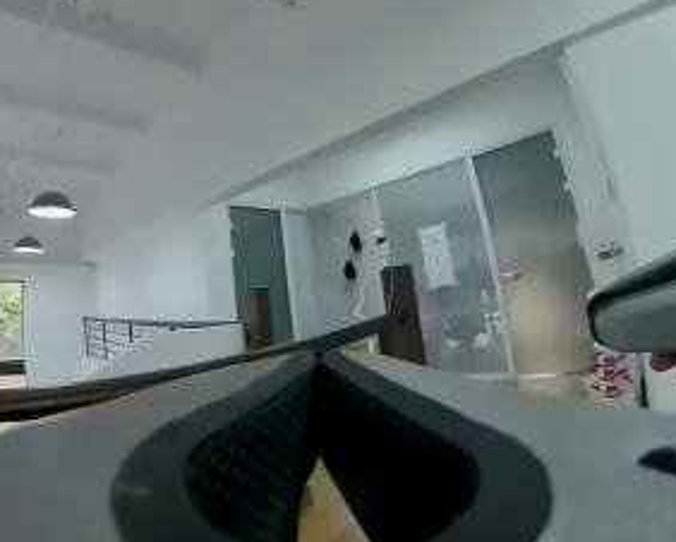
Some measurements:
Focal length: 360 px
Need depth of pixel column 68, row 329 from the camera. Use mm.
6033 millimeters
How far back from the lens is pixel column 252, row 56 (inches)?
116.1 inches
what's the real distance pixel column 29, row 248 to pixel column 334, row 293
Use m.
5.274 meters
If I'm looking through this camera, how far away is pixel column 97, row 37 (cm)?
258.1 centimeters
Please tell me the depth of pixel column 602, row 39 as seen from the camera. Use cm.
135.4 centimeters
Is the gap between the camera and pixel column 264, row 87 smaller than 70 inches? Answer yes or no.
No
